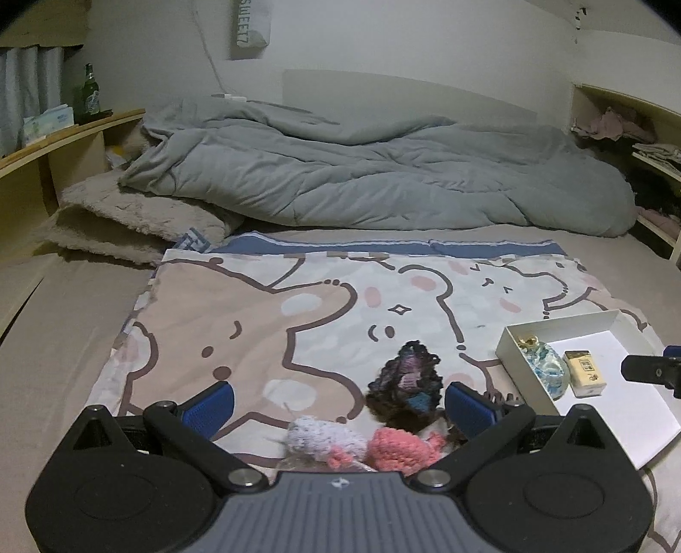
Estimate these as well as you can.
Does point column 344, row 165 fall at a range of less than 77 inches from the camera? Answer yes or no.

yes

Does point column 462, row 225 fall at a range of less than 20 inches from the camera? Answer yes or no.

no

Does point column 342, row 185 fall at a range of less than 20 inches from the camera? Answer yes or no.

no

